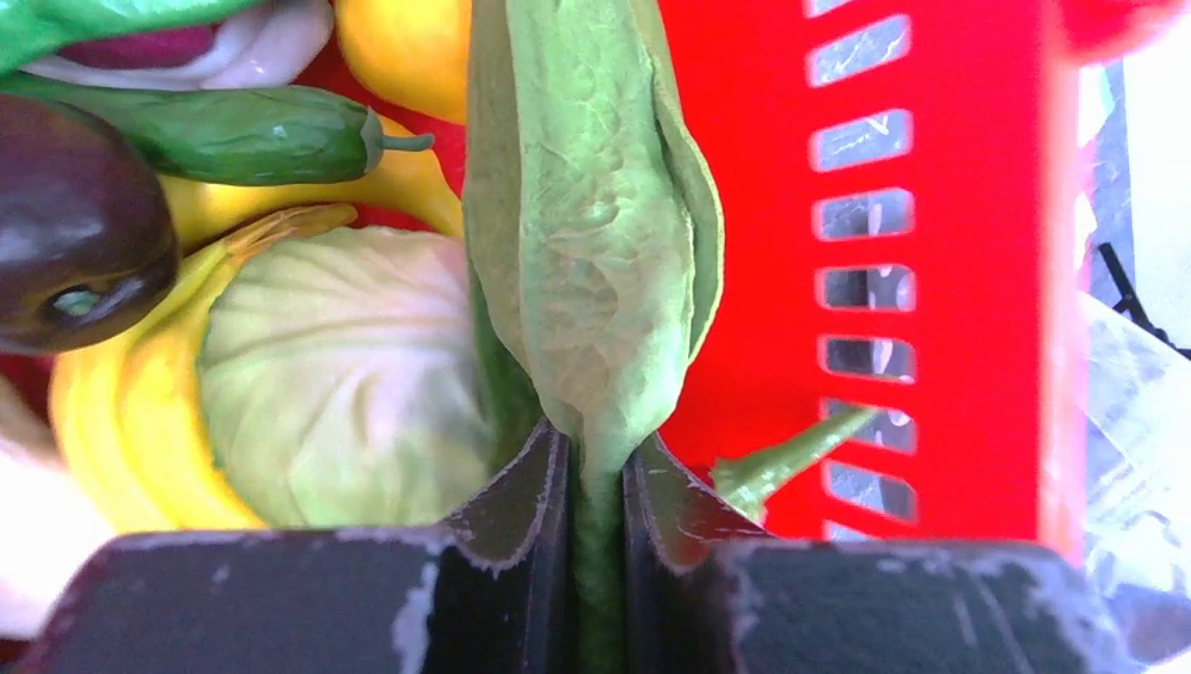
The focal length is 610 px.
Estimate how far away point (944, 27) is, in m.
0.112
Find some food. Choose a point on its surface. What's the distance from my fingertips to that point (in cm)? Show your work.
Where the fingertips would meet: pixel (597, 415), depth ≈ 14.9 cm
Food: pixel (89, 242), depth ≈ 14.8 cm
Ahead = object depth - fingertip depth = 14.8 - 14.9 = -0.1 cm
Right of the fingertips ≈ -12.5 cm
Down from the fingertips ≈ -4.2 cm
Straight-line distance = sqrt(ahead^2 + right^2 + down^2) = sqrt((-0.1)^2 + (-12.5)^2 + (-4.2)^2) = 13.2 cm
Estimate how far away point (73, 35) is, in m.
0.173
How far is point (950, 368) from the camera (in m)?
0.121
